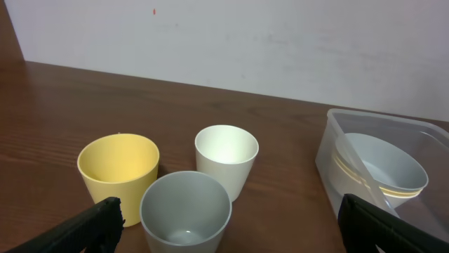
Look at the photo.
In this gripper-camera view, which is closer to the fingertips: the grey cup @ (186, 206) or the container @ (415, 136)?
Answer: The grey cup.
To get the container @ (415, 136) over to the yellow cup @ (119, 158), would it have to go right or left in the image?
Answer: Left.
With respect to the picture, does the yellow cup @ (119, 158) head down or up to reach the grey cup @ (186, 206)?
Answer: Down.
